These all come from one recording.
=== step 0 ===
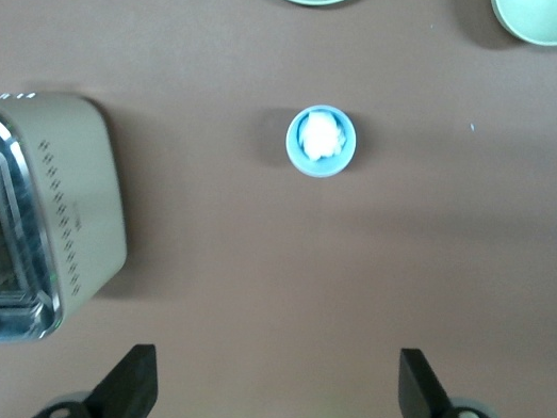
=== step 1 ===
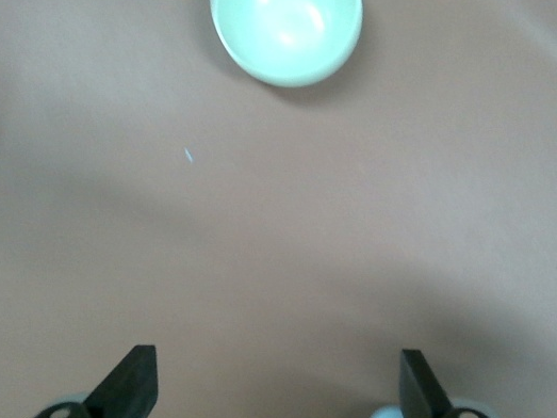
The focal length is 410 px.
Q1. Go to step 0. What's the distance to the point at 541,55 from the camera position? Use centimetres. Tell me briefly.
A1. 48.1 centimetres, roughly.

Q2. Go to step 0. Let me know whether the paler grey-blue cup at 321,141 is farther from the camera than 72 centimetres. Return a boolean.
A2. False

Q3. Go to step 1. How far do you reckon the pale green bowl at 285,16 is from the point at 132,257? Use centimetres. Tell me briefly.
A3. 29.8 centimetres or so.

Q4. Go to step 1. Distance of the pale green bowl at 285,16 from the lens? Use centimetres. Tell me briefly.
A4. Its depth is about 41.4 centimetres.

